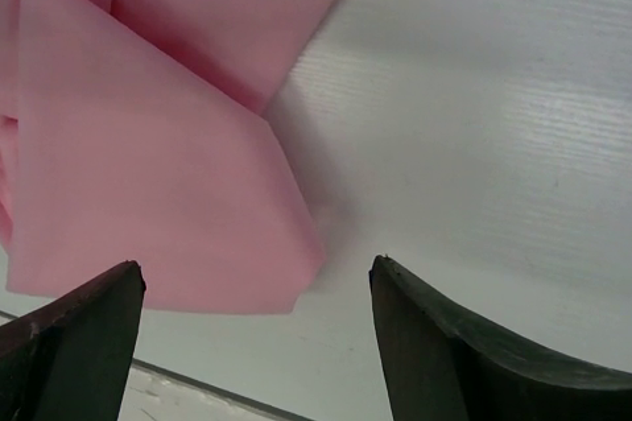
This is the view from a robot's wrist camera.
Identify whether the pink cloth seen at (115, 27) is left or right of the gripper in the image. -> Left.
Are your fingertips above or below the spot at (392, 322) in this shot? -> Above.
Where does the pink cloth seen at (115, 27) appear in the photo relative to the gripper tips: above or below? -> Above.
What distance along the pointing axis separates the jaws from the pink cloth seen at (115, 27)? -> Around 10.0cm.
